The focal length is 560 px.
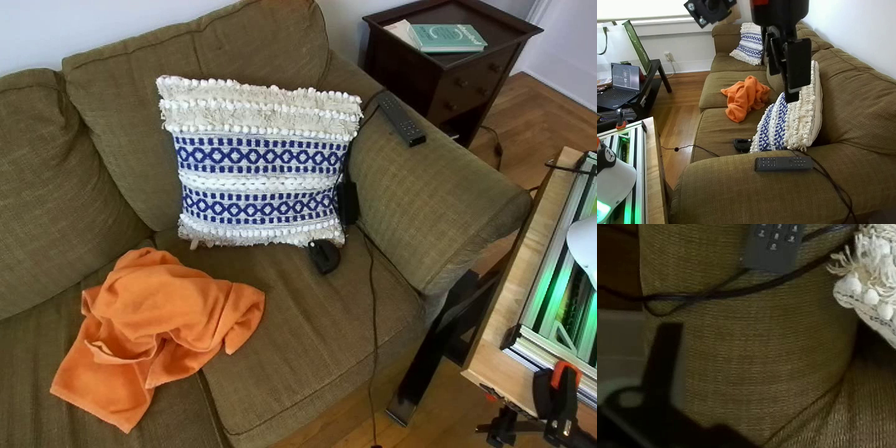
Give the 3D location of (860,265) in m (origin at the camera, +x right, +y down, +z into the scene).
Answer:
(0.099, -0.062, 0.490)

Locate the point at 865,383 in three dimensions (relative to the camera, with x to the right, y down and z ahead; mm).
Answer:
(129, 50, 629)

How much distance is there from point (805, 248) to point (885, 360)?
0.700 ft

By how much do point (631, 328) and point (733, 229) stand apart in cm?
71.8

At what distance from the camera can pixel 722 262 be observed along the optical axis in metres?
0.497

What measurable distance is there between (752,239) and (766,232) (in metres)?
0.014

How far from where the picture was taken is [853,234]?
51.0 cm

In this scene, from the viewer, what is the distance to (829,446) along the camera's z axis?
591mm

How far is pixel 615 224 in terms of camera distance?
1.173 meters

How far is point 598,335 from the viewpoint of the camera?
3.684 feet

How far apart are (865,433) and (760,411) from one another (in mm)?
109

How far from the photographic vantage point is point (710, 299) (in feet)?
1.690

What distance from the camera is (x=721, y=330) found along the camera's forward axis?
53.7cm

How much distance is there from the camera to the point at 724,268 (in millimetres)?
499

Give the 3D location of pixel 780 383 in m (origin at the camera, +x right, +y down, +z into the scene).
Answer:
(0.034, 0.047, 0.585)

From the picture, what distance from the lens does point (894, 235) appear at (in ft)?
1.642

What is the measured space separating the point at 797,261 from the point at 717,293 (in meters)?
0.078
